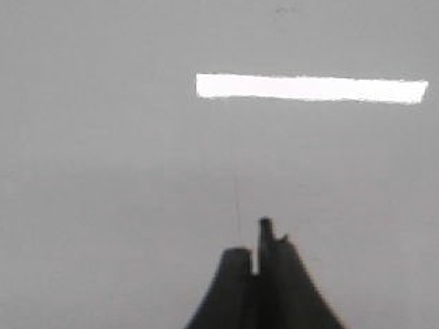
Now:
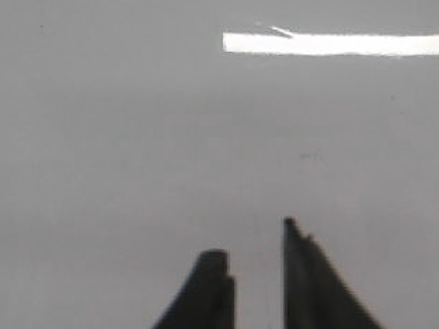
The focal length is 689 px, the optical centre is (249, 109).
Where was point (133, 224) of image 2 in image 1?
[81, 85]
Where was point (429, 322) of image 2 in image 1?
[419, 197]
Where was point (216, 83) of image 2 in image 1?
out of view
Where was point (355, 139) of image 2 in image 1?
out of view
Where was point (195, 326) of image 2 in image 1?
on the gripper
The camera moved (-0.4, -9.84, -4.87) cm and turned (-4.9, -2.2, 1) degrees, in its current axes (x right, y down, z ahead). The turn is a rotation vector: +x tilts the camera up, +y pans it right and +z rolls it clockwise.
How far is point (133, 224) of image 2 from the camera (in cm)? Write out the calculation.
Match in image 1: (81, 85)
Lens distortion: small
Corrected for the turn = (81, 85) rotated by (4.9, 2.2, -1) degrees = (107, 29)
Shift in y = 29 − 224 = -195 px
Pixels from centre = 29 − 109 = -80 px
Depth = (focal length × move down − pixels from centre × move ahead) ÷ shift = (689 × (-9.84) − (-80) × (-4.87)) ÷ (-195) = (-6779.76 − 389.6) ÷ (-195) = -7169.36 ÷ (-195) = 36.8 cm
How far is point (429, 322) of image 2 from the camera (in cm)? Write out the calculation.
Match in image 1: (419, 197)
Lens distortion: small
Corrected for the turn = (419, 197) rotated by (4.9, 2.2, -1) degrees = (447, 135)
Shift in y = 135 − 322 = -187 px
Pixels from centre = 135 − 109 = 26 px
Depth = (focal length × move down − pixels from centre × move ahead) ÷ shift = (689 × (-9.84) − 26 × (-4.87)) ÷ (-187) = (-6779.76 − (-126.62)) ÷ (-187) = -6653.14 ÷ (-187) = 35.6 cm
